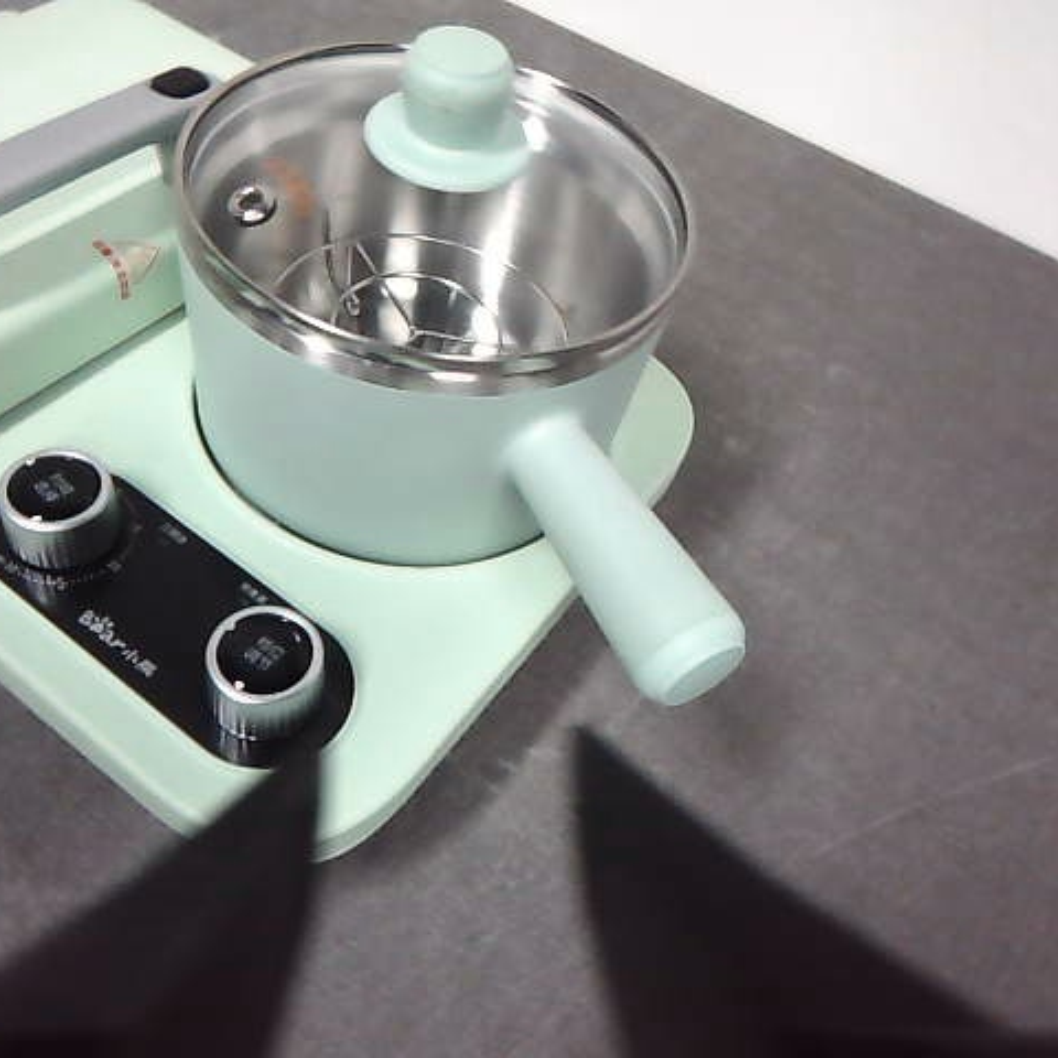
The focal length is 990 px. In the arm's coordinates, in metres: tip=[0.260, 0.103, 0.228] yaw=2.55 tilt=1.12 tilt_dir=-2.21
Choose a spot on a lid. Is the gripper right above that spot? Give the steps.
Lid: pixel (424, 214)
Where the gripper would land: below the picture
Error right in the picture ≈ -0.002 m
Error up in the picture ≈ 0.214 m
Picture right, in the arm's axes = (cos(yaw), sin(yaw)) = (cos(2.55), sin(2.55)) = (-0.830, 0.558)
Picture up, in the arm's axes = (-sin(yaw), cos(yaw)) = (-0.558, -0.830)
Move = error right · picture right + error up · picture up = -0.002 · (-0.830, 0.558) + 0.214 · (-0.558, -0.830) = (-0.118, -0.179) m
Goal = tip + move = (0.260, 0.103) + (-0.118, -0.179) = (0.142, -0.076) m
Length of the move = √((-0.118)² + (-0.179)²) = 0.214 m
Lined up (within 0.02 m)? 0.214 ≥ 0.02, so no
